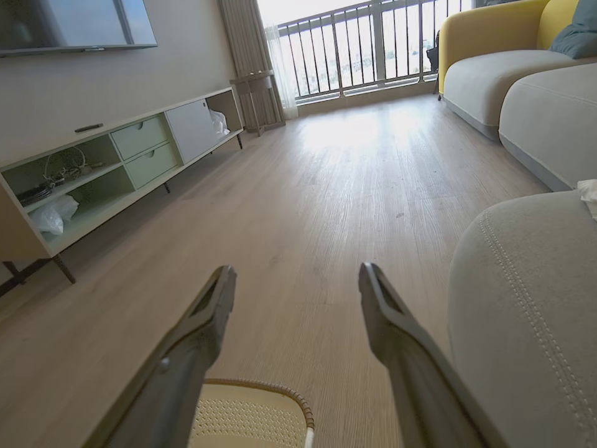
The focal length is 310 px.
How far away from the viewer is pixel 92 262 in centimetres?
132.5

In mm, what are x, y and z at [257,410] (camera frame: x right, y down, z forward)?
(-64, 294, 481)

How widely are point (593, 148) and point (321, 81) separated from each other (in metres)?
3.061

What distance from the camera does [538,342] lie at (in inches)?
10.41

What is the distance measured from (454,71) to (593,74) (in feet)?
3.967

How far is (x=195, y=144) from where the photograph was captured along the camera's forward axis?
1.909 m

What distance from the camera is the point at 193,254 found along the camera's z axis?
1.199 metres

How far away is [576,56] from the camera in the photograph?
130.2cm

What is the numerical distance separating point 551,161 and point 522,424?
3.299ft

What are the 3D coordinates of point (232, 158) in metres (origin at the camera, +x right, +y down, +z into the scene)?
(-0.512, -0.502, 2.389)

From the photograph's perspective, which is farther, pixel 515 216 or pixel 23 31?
pixel 23 31

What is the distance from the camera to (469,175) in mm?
1303

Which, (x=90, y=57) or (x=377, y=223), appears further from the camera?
(x=90, y=57)

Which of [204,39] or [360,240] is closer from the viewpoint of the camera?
[360,240]

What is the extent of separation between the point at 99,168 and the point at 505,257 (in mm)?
1554

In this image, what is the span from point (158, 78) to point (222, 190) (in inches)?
41.02

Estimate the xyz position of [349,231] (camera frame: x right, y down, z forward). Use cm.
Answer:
(18.5, 3.0, 111.1)

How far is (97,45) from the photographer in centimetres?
162.0

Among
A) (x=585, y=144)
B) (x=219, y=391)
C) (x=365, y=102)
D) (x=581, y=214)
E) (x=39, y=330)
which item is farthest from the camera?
(x=365, y=102)

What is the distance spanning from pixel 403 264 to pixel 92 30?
6.356 ft

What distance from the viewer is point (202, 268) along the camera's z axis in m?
1.101

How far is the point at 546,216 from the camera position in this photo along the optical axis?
374 mm

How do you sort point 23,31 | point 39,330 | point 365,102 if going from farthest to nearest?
point 365,102, point 23,31, point 39,330
